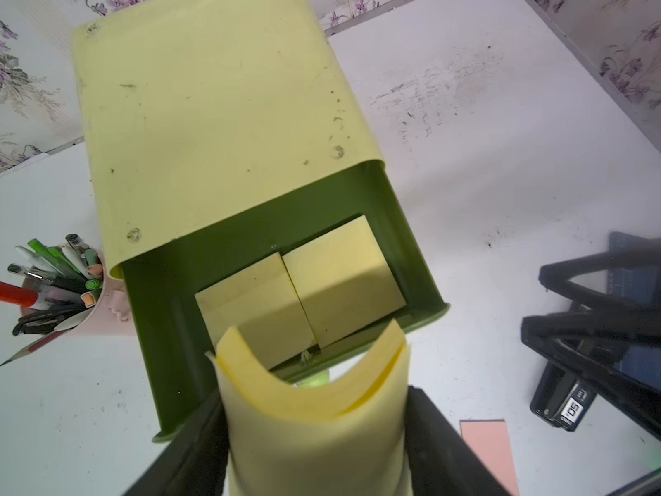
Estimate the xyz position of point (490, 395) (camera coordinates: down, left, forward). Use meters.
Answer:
(0.165, -0.191, 0.338)

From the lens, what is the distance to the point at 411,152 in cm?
42.7

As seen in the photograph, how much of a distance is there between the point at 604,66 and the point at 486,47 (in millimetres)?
221

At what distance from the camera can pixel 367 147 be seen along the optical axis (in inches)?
7.01

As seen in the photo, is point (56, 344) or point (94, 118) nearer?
point (94, 118)

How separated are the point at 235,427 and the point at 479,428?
0.36 metres

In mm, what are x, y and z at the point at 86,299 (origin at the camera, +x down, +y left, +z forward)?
(48, 242, 270)

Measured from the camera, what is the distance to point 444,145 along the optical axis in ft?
1.40

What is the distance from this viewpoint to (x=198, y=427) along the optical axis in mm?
68

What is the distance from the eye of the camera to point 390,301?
221 mm

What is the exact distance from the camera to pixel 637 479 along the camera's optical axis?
31.1 centimetres

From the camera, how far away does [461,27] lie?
48.4 cm

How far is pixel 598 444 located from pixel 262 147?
459 mm

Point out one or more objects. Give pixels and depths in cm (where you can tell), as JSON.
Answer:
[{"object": "pulled-out top drawer", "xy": [156, 326], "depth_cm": 19.7}, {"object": "yellow sticky note", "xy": [312, 434]}]

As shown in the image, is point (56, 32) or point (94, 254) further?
point (56, 32)

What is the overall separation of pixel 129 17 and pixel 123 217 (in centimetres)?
15.9

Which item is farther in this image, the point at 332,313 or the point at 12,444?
the point at 12,444

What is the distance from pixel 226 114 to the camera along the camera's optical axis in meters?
0.19
